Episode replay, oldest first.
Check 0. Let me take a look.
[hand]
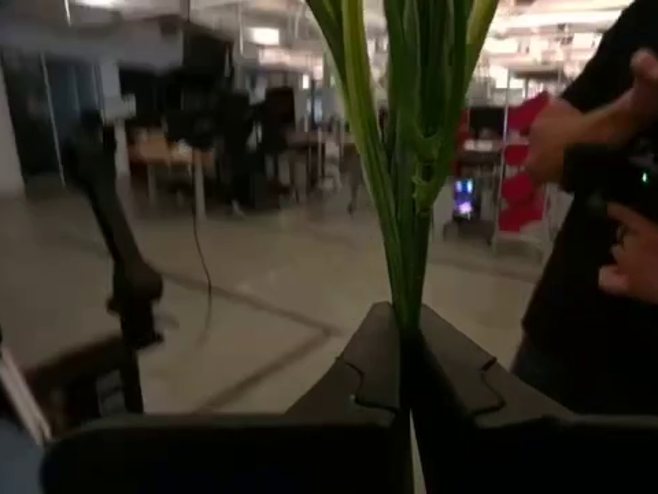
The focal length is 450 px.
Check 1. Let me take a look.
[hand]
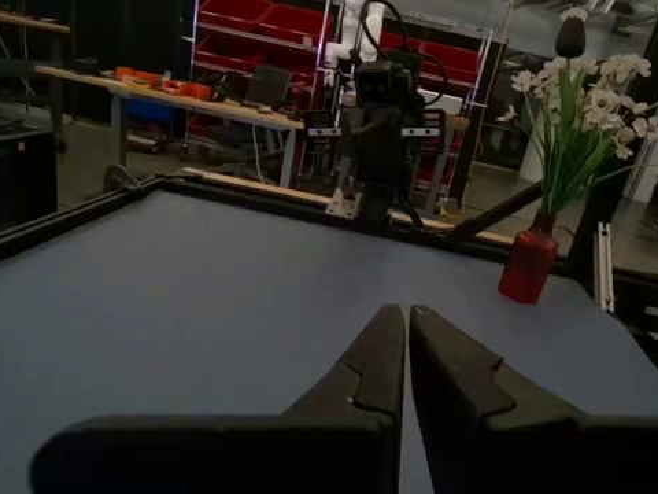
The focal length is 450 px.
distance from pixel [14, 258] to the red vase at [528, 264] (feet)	2
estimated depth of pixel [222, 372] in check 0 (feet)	8
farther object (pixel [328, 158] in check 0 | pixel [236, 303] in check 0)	pixel [328, 158] in check 0
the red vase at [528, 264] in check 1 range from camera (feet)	2
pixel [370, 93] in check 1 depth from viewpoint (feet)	2
